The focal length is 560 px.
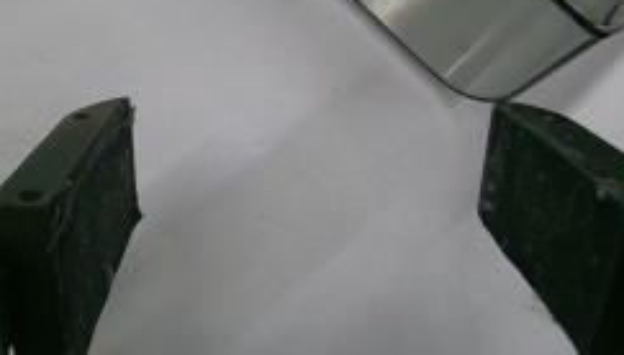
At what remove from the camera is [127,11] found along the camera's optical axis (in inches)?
5.10

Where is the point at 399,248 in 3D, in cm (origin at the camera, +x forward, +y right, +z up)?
(12.7, 1.9, -1.5)

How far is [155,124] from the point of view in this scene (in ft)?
0.406

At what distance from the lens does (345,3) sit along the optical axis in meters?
0.140

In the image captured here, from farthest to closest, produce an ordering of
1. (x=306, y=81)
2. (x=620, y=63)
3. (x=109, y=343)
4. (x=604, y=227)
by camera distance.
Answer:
(x=620, y=63)
(x=306, y=81)
(x=109, y=343)
(x=604, y=227)

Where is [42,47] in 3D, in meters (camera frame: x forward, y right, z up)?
(0.124, -0.064, 0.031)

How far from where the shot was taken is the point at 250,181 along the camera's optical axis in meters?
0.124

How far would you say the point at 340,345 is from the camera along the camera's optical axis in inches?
4.69

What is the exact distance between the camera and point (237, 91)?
0.129 metres

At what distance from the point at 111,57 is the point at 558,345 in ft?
0.389

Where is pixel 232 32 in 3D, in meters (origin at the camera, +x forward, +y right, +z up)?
(0.133, -0.020, 0.035)

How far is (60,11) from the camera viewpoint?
0.127m

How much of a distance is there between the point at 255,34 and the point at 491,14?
2.41 inches

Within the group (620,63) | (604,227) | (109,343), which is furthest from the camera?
(620,63)

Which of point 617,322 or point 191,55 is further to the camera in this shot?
point 191,55

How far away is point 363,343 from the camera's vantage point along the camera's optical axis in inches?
4.73

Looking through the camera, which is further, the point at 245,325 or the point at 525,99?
the point at 525,99

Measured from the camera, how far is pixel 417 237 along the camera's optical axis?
0.128m

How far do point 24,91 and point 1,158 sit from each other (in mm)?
16

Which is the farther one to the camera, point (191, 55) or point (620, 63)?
point (620, 63)

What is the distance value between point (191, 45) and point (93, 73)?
0.024 m

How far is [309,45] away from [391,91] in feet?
0.075

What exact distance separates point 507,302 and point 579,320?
1.98 inches
